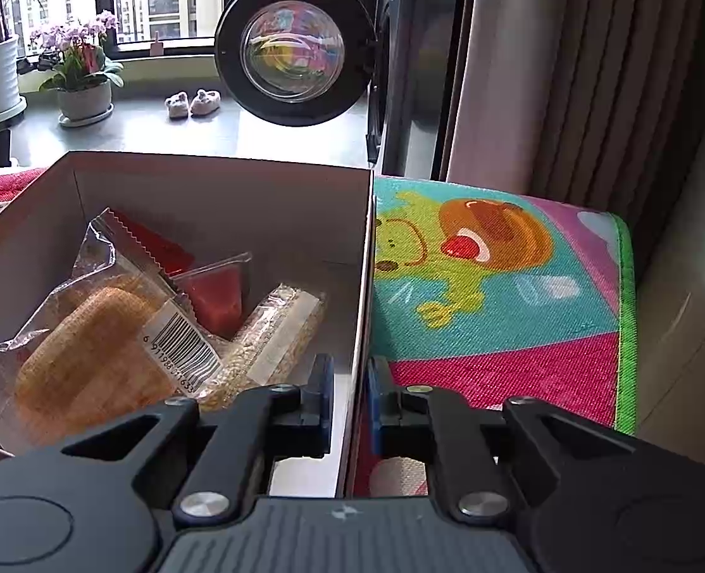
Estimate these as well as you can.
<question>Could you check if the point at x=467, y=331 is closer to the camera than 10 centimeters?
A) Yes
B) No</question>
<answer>B) No</answer>
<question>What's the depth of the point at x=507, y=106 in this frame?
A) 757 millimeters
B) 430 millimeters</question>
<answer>B) 430 millimeters</answer>
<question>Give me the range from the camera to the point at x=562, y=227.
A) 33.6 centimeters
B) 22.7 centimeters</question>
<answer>A) 33.6 centimeters</answer>
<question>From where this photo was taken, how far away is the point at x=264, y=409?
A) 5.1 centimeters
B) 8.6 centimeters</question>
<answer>B) 8.6 centimeters</answer>
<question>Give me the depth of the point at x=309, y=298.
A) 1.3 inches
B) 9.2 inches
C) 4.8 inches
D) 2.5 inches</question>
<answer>B) 9.2 inches</answer>
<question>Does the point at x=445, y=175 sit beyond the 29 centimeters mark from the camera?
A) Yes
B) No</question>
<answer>A) Yes</answer>
